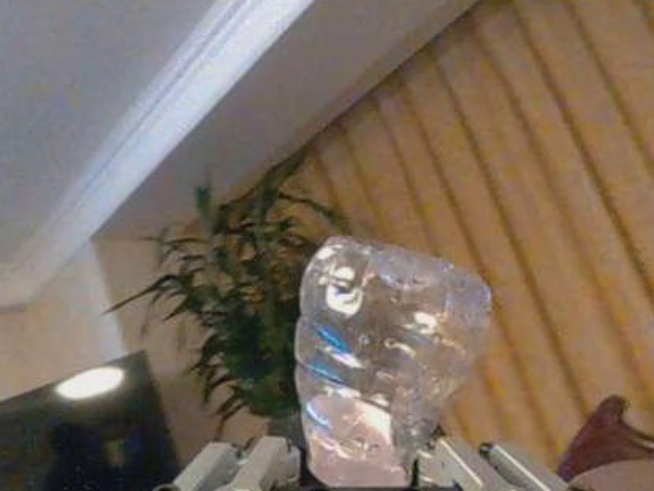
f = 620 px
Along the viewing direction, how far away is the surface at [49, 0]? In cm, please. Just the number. 183.0
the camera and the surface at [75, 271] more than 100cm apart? yes
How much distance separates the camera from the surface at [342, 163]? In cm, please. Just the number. 285.5
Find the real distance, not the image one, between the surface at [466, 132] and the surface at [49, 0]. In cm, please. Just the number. 149.9
